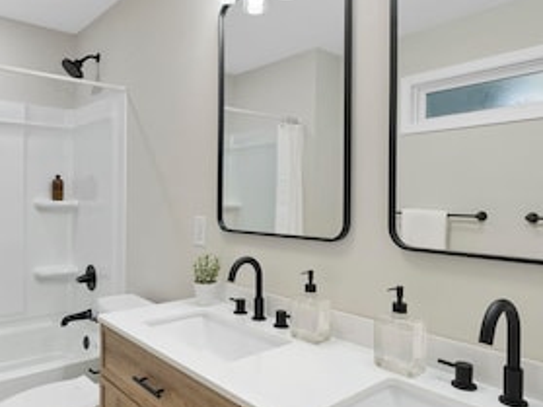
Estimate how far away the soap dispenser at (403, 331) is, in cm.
107.3
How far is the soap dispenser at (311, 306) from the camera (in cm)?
130.8
